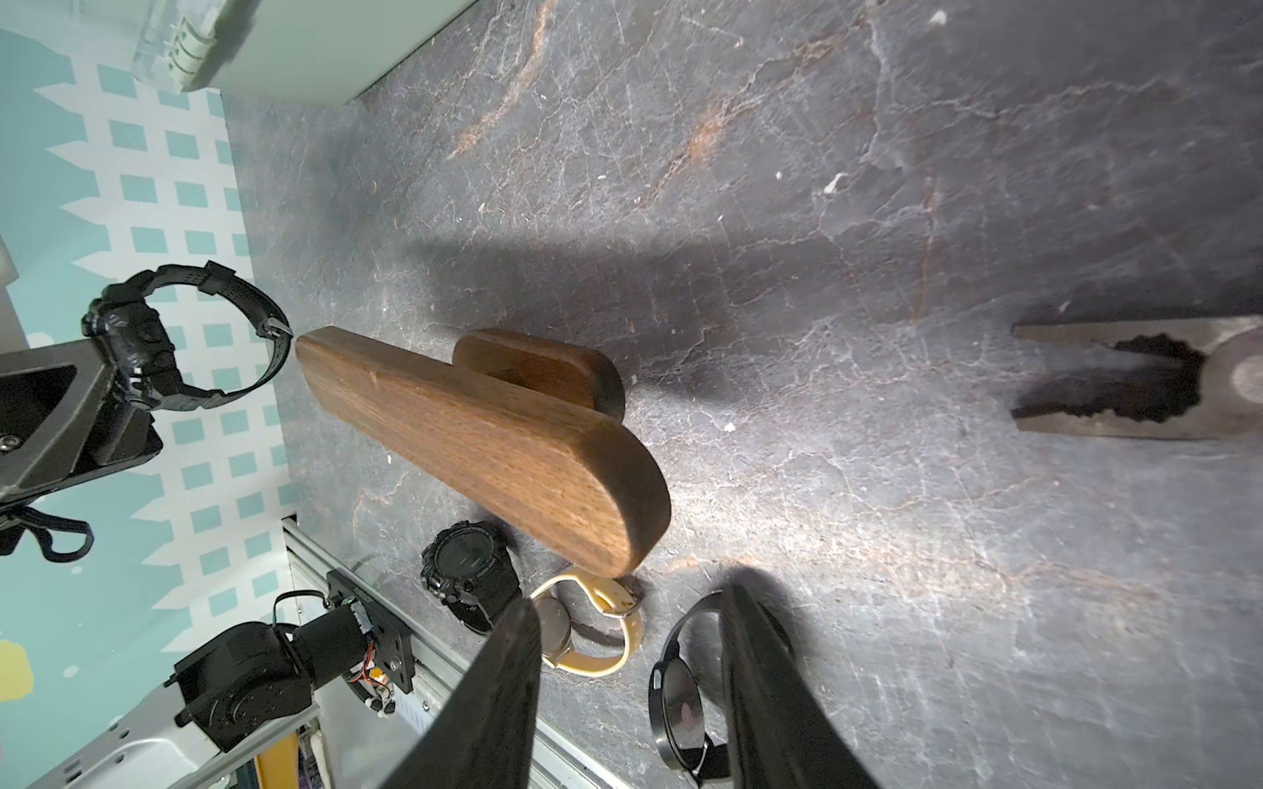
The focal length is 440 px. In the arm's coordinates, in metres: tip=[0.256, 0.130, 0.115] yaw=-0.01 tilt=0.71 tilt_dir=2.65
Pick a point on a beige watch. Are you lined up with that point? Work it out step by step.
Beige watch: at (612, 598)
Going straight down, the gripper lands at: (788, 480)
Offset right in the picture ≈ -0.084 m
Offset up in the picture ≈ -0.079 m
Picture right, in the arm's axes = (cos(yaw), sin(yaw)) = (cos(-0.01), sin(-0.01)) = (1.000, -0.010)
Picture up, in the arm's axes = (-sin(yaw), cos(yaw)) = (0.010, 1.000)
Move = offset right × picture right + offset up × picture up = -0.084 × (1.000, -0.010) + (-0.079) × (0.010, 1.000) = (-0.085, -0.078) m
New position = tip + move = (0.256, 0.130) + (-0.085, -0.078) = (0.171, 0.052) m
Distance to move = √((-0.085)² + (-0.078)²) = 0.115 m
Lined up (within 0.02 m)? 0.115 ≥ 0.02, so no
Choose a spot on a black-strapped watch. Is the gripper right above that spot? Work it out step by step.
Black-strapped watch: at (467, 568)
Going straight down, the gripper lands at: (788, 480)
Offset right in the picture ≈ -0.192 m
Offset up in the picture ≈ -0.094 m
Picture right, in the arm's axes = (cos(yaw), sin(yaw)) = (cos(-0.01), sin(-0.01)) = (1.000, -0.010)
Picture up, in the arm's axes = (-sin(yaw), cos(yaw)) = (0.010, 1.000)
Move = offset right × picture right + offset up × picture up = -0.192 × (1.000, -0.010) + (-0.094) × (0.010, 1.000) = (-0.193, -0.092) m
New position = tip + move = (0.256, 0.130) + (-0.193, -0.092) = (0.063, 0.038) m
Distance to move = √((-0.193)² + (-0.092)²) = 0.214 m
Lined up (within 0.02 m)? 0.214 ≥ 0.02, so no
